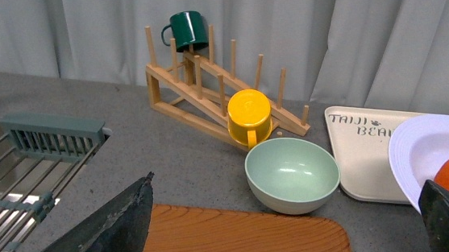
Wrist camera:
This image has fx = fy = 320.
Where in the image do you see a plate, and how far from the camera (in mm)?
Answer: column 423, row 154, 443 millimeters
